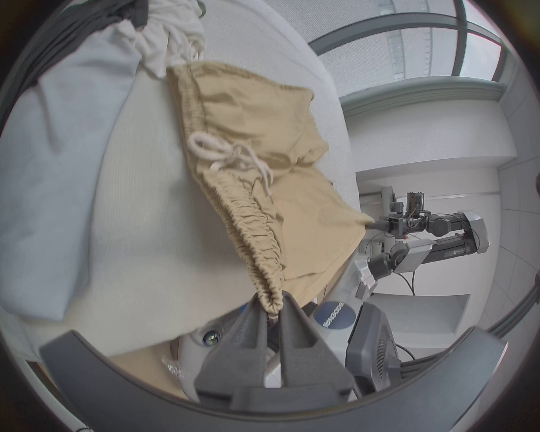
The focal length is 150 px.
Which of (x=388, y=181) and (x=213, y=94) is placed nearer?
(x=213, y=94)

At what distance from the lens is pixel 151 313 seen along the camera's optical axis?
0.12 metres

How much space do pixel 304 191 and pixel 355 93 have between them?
5.908 feet

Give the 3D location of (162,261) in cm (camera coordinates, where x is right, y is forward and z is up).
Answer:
(-11.7, 13.4, -5.0)

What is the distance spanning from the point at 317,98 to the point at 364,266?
2.346ft

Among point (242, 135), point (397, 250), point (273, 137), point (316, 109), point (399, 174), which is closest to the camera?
point (242, 135)

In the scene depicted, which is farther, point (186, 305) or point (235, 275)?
point (235, 275)

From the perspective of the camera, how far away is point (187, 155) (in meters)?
0.15

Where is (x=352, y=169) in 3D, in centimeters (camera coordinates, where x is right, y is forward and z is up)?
(58.7, 92.0, 33.5)

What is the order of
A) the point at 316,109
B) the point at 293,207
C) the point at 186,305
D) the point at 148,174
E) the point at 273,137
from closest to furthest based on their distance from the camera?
the point at 148,174
the point at 186,305
the point at 273,137
the point at 293,207
the point at 316,109

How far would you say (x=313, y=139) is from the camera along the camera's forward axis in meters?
0.40

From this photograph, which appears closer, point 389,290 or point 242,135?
point 242,135

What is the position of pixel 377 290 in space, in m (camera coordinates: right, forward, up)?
(2.262, 2.395, -1.546)

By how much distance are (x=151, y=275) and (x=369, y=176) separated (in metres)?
2.51

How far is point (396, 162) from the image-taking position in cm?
137.3

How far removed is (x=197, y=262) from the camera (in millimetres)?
164

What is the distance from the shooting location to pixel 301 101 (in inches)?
13.27

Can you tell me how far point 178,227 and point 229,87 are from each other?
0.731 ft

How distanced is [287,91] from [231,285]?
469mm

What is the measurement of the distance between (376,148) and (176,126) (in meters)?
2.13

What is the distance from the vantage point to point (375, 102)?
3.938ft

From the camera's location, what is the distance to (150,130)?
0.12m

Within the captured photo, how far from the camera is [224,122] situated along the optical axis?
0.17 metres
